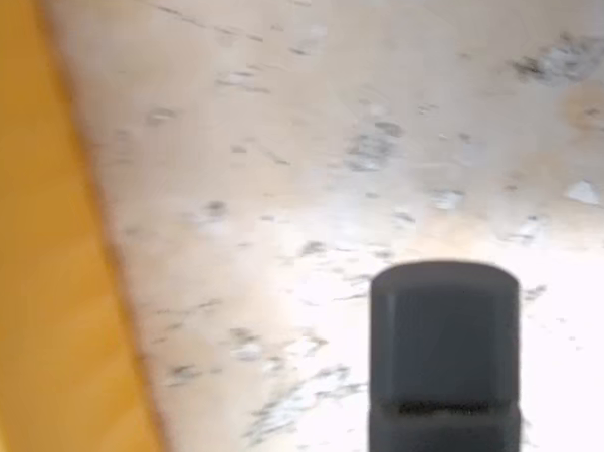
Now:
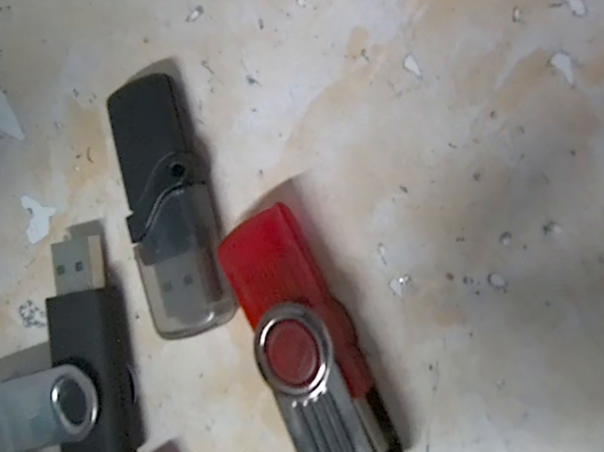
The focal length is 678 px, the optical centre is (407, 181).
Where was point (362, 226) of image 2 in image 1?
out of view
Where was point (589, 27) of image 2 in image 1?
out of view
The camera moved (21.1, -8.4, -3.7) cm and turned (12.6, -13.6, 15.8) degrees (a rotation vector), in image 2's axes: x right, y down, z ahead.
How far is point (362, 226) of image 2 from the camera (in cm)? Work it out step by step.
Match in image 1: out of view, so can't triangulate
Estimated depth ≈ 13.9 cm
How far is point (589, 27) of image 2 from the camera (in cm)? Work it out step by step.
Match in image 1: out of view, so can't triangulate
Estimated depth ≈ 12.2 cm
